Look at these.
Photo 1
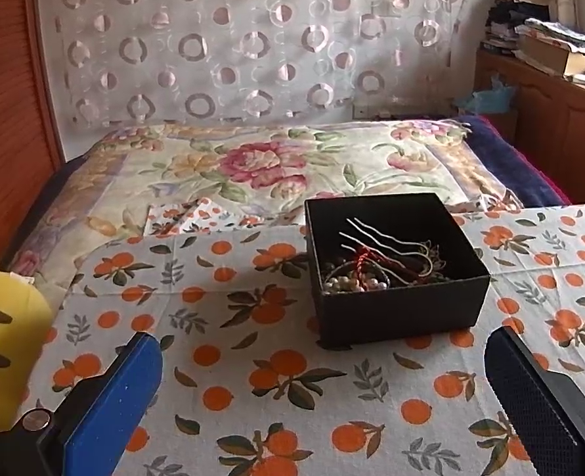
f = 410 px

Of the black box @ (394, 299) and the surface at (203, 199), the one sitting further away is the surface at (203, 199).
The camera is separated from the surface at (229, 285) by 14.3 in.
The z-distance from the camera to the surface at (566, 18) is 60.6 in.
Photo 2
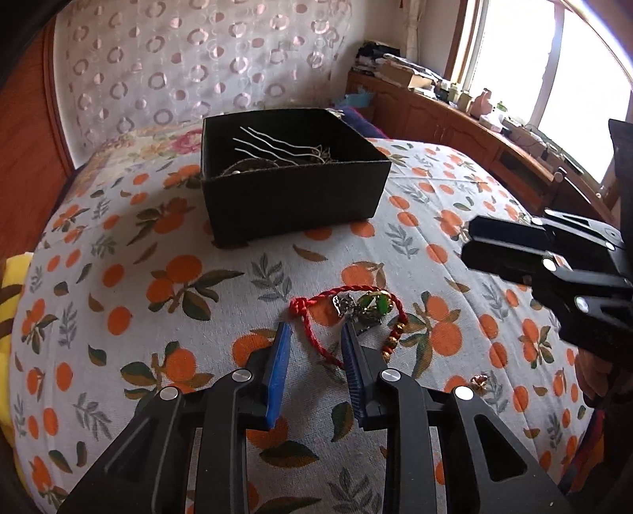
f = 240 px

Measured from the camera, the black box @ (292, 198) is 5.9 in away.
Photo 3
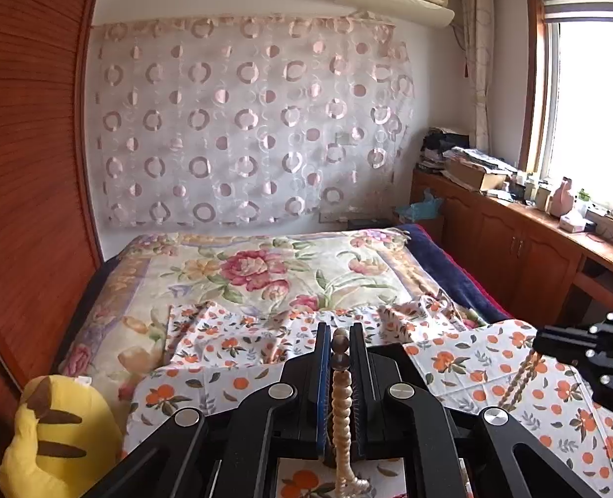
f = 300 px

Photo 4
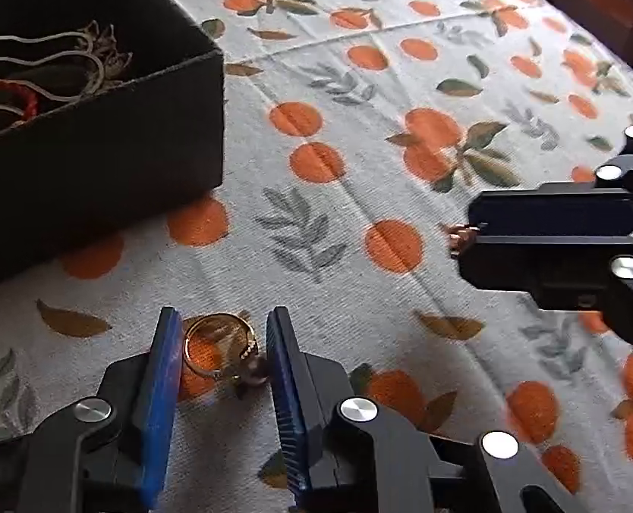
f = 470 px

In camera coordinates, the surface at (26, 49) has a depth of 5.8 in.
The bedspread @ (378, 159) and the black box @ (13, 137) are 5.1 in apart.
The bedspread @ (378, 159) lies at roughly 7.0 in from the camera.
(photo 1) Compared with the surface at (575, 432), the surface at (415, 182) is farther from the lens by 40.1 in.
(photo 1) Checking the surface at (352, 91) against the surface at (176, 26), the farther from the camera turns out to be the surface at (352, 91).
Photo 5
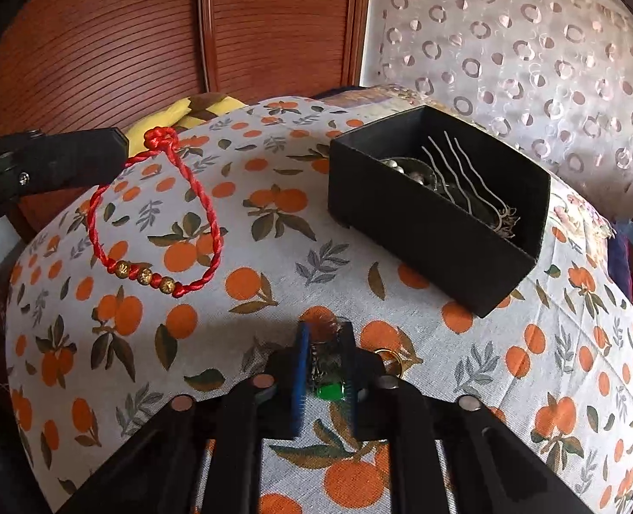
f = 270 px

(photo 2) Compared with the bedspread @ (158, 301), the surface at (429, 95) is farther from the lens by 42.4 in.
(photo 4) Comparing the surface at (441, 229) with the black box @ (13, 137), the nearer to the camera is the black box @ (13, 137).
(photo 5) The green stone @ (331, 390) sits 4.0 in from the camera.
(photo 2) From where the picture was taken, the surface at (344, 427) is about 4.0 in away.
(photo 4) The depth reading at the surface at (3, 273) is 4.8 in.
